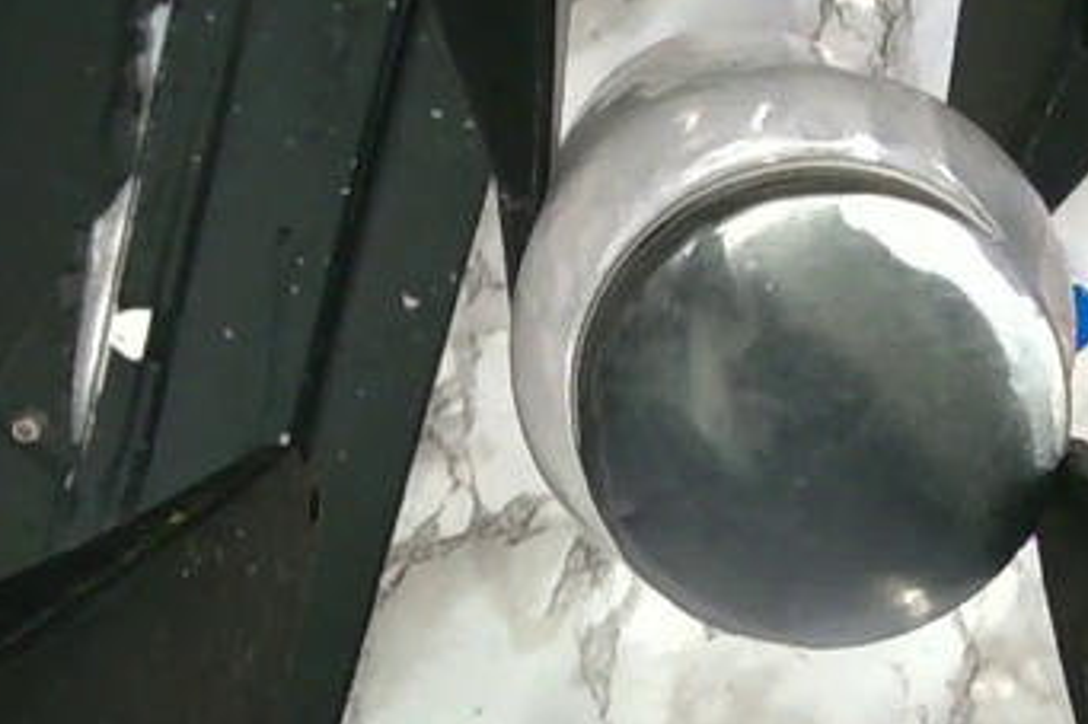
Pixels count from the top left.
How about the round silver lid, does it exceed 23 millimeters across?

Yep.

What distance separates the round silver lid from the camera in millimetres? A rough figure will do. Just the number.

129

